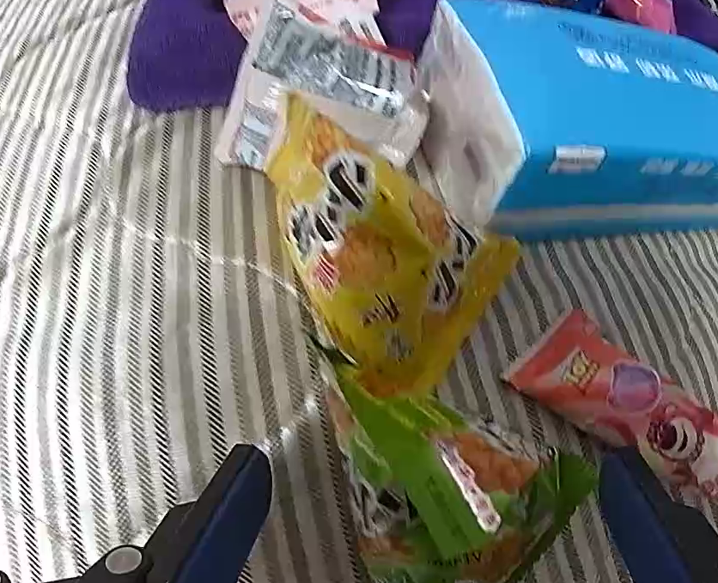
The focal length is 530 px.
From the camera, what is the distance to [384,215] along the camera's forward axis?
129 mm

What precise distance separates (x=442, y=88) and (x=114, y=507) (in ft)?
0.581

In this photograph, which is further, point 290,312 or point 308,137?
point 290,312

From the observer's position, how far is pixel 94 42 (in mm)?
225

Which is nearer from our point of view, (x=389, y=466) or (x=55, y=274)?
(x=389, y=466)

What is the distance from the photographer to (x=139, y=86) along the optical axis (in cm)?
19.5

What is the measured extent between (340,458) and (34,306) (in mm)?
116

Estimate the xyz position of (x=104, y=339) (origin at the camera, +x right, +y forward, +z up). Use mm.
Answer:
(-81, 153, -14)

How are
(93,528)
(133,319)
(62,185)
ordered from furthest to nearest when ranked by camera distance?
(62,185) → (133,319) → (93,528)

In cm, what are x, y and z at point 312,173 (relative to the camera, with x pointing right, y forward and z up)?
(-1.2, 13.1, 3.0)

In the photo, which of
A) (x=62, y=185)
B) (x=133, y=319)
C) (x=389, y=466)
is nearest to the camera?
(x=389, y=466)

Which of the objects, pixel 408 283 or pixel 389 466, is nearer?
pixel 389 466

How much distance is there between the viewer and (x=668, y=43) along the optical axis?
0.185 metres

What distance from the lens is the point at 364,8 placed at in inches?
6.83

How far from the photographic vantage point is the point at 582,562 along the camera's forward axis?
136mm

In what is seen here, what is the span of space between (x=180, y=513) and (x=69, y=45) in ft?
0.814

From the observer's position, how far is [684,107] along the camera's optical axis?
16.1 cm

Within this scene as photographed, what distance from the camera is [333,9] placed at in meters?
0.171

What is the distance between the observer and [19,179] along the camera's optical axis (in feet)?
0.592

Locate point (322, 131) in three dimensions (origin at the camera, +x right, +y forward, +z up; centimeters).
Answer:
(-0.9, 12.3, 3.8)

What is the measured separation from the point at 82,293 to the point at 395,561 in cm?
13.0

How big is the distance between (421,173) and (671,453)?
5.33 inches

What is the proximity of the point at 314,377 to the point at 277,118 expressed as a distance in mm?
82
